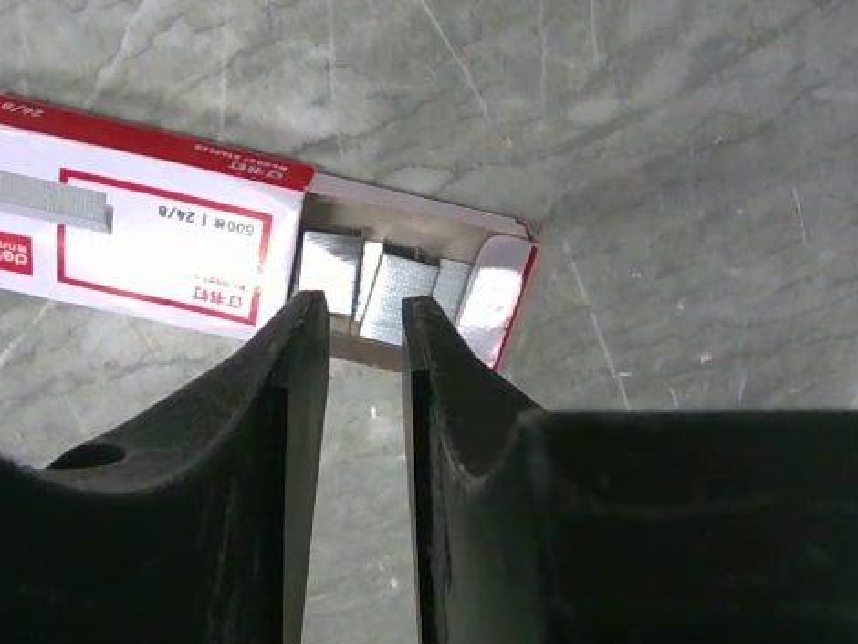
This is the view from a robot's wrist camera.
> Horizontal alignment with the red-and-white cardboard box near 183,259 requires moving which way, left or right? Tell me briefly.
The lateral correction needed for the red-and-white cardboard box near 183,259 is to the left.
> What is the forward (approach-axis) distance from the jaw tips to the red-and-white cardboard box near 183,259? Tell me briefly.
The approach-axis offset between the TCP and the red-and-white cardboard box near 183,259 is 0.015 m.
